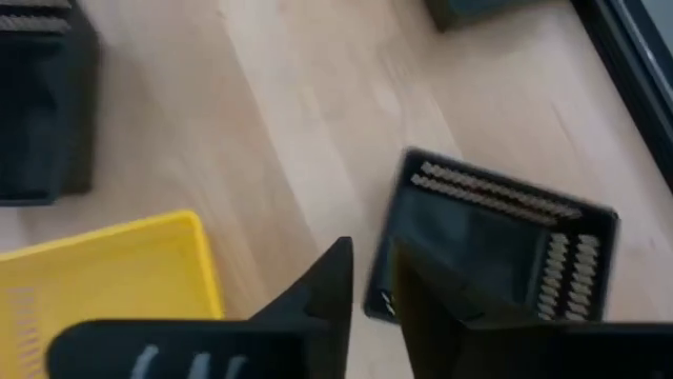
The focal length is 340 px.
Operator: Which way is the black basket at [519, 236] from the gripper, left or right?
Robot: Right
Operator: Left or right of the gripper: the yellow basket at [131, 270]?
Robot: Left
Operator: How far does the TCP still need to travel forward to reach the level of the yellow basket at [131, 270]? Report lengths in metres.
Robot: About 0.116 m
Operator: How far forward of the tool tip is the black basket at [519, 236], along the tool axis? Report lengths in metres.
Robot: About 0.147 m
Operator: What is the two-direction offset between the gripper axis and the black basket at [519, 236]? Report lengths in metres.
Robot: Right by 0.135 m, down by 0.074 m
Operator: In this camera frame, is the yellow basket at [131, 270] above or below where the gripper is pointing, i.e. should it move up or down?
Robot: Down
